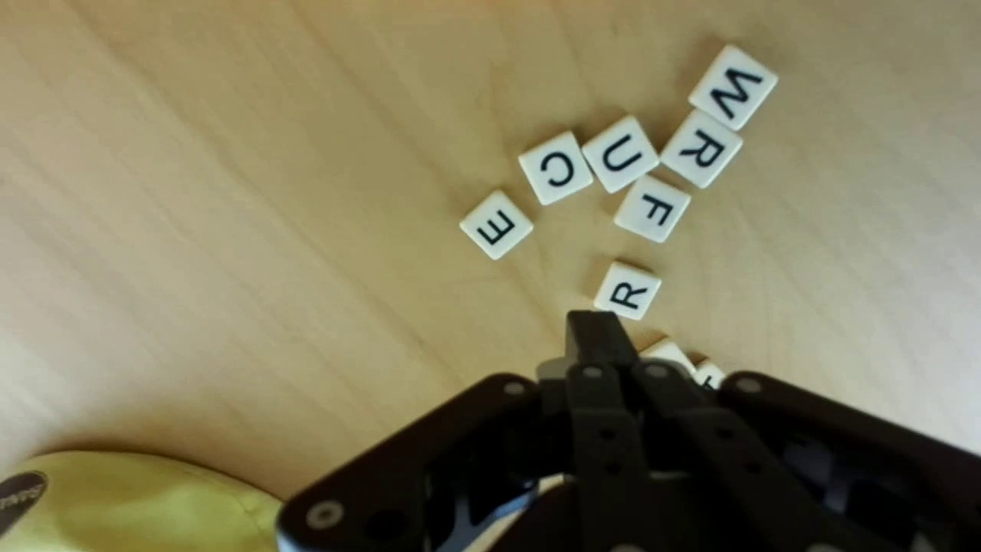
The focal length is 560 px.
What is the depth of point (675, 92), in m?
0.17
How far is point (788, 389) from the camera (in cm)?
12.0
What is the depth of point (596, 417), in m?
0.10
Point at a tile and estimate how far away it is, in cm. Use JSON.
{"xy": [737, 83], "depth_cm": 16.5}
